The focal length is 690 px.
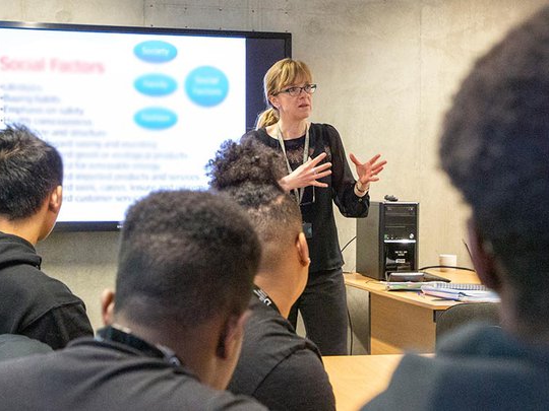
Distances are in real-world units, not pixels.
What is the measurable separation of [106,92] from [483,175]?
3.64 m

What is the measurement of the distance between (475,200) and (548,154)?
0.20ft

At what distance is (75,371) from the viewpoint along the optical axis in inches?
30.2

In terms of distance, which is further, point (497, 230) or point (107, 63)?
point (107, 63)

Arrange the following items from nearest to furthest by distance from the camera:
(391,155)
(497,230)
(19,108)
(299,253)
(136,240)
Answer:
(497,230) < (136,240) < (299,253) < (19,108) < (391,155)

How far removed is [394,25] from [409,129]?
0.68m

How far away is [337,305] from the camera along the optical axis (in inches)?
116

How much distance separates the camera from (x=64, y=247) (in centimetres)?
405

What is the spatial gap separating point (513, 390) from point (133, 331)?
0.57 metres

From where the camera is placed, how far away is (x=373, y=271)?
3.87 meters

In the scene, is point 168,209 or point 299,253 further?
point 299,253

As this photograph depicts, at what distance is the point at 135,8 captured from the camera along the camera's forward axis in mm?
4110

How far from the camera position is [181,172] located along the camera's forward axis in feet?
13.1

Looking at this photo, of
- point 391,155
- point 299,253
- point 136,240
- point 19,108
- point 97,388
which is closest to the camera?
point 97,388

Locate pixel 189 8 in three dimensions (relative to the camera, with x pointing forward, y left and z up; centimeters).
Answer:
(415, 51, 118)

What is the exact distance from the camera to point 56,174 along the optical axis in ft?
6.24

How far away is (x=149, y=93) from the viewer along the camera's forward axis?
156 inches

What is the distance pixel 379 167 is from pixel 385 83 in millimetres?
1681

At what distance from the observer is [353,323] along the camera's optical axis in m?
4.54

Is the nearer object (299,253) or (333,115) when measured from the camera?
(299,253)

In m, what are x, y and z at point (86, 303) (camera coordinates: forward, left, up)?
(4.11, 1.12, -0.59)

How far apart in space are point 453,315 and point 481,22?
3.05 meters

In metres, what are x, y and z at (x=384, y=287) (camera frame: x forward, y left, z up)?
(3.53, -0.56, -0.42)
